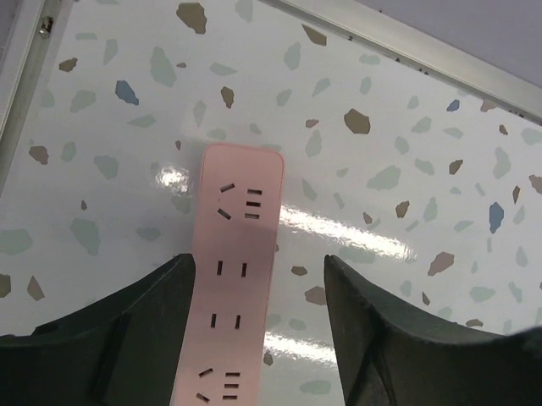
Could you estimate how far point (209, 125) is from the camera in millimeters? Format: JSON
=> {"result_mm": 193}
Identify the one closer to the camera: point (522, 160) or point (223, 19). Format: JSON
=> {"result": "point (223, 19)"}
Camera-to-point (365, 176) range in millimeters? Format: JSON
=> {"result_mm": 212}
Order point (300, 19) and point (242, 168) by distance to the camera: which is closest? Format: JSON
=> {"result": "point (242, 168)"}
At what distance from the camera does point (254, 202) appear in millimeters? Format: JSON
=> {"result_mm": 166}
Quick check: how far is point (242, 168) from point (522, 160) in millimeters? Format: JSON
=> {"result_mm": 204}
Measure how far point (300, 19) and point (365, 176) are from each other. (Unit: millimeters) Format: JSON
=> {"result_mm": 104}
